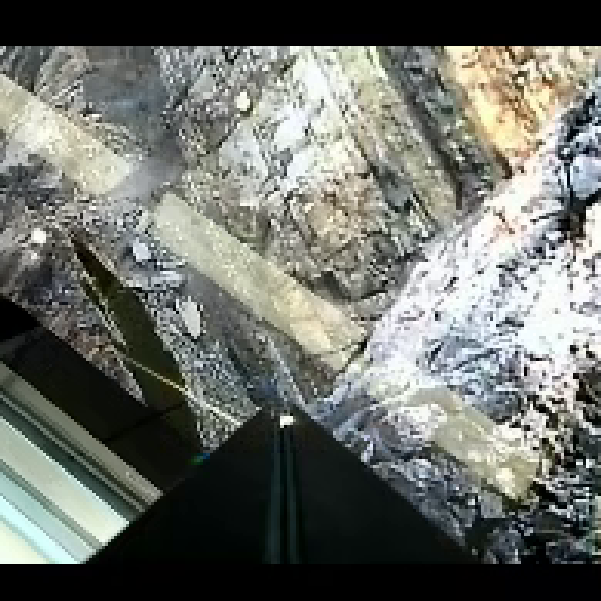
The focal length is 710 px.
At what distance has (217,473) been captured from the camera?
12.2 cm

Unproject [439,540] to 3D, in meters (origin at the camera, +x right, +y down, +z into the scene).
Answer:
(0.020, 0.035, 0.102)

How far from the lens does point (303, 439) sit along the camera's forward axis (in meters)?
0.139

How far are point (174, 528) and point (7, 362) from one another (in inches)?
14.31

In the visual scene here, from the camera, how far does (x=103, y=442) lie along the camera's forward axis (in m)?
0.407

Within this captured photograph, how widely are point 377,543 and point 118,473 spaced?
337 mm

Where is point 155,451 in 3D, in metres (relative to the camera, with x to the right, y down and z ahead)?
(-0.082, 0.085, 0.393)

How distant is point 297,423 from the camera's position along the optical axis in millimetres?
149

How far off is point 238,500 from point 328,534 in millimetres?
16

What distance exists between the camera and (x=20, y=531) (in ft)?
1.460

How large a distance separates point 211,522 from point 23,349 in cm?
34.9

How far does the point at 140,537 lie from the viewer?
99 mm

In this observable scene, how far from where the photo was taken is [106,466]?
0.412 meters

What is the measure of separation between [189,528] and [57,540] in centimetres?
38.2

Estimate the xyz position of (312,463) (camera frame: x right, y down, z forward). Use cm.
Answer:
(0.2, 3.0, 12.8)

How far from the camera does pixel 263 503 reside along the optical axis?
115 mm

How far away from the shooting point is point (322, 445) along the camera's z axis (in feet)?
0.450
